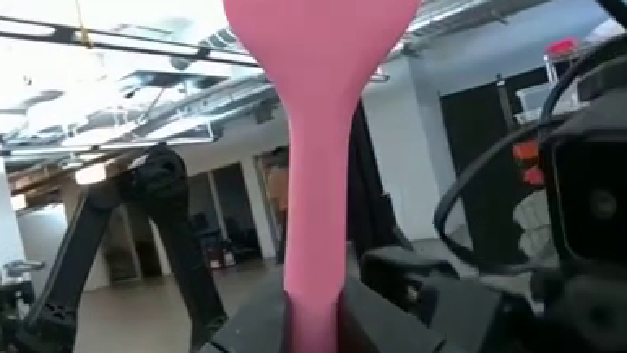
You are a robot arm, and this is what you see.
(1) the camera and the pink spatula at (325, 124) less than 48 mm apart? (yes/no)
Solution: no
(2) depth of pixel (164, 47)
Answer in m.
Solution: 4.615 m
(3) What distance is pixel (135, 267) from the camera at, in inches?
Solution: 240.5 in
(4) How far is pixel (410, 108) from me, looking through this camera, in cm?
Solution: 539.9 cm
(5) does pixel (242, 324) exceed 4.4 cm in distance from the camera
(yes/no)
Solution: yes
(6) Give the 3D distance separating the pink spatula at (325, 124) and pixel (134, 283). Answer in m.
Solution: 6.746 m
